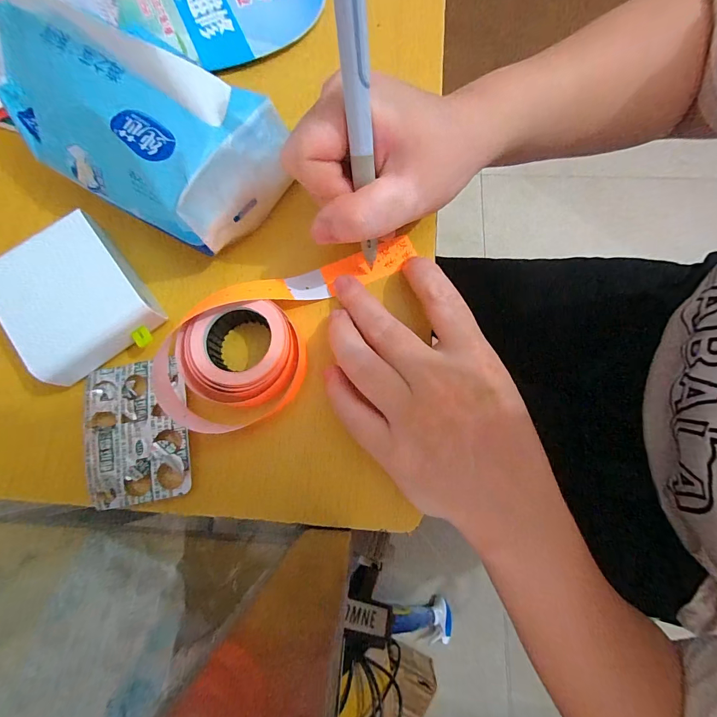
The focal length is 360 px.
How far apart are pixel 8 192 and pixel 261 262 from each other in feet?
0.597

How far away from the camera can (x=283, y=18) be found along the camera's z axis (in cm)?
26.9

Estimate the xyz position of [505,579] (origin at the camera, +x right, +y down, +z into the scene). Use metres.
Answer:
(0.080, 0.120, 0.197)

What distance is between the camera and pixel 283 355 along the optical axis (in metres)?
0.196

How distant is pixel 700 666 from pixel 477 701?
0.823 m

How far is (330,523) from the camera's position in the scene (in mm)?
196

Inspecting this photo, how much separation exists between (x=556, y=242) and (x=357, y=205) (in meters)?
1.055

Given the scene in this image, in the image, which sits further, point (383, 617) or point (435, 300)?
point (383, 617)

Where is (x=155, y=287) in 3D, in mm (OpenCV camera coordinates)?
(-126, -44, 228)

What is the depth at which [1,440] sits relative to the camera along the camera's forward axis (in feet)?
0.682

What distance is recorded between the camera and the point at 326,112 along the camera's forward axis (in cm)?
16.1

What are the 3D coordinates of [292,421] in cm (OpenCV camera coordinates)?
(-3.8, 3.7, 21.4)

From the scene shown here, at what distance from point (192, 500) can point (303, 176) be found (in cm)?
17.7

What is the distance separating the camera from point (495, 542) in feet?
0.628

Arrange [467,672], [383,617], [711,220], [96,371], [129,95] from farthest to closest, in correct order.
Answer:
[711,220], [467,672], [383,617], [96,371], [129,95]

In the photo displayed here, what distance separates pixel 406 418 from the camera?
17.5 centimetres

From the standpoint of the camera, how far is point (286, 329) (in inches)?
7.81

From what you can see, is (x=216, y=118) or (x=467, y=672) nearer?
(x=216, y=118)

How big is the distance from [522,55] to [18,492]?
1.291 m

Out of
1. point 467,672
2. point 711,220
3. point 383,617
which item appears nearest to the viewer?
point 383,617

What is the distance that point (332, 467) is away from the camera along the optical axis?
8.05 inches

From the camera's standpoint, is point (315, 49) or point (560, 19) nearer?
point (315, 49)

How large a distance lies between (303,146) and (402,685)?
3.080 feet
